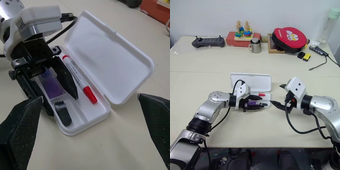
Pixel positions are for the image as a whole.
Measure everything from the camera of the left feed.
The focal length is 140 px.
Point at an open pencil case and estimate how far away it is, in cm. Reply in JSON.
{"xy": [114, 63], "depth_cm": 22.7}
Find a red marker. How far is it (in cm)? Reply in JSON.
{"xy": [76, 78], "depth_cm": 26.8}
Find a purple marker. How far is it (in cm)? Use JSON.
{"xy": [51, 85], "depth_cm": 24.9}
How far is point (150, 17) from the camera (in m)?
0.567
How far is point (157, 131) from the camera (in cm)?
8.0
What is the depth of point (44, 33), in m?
0.155
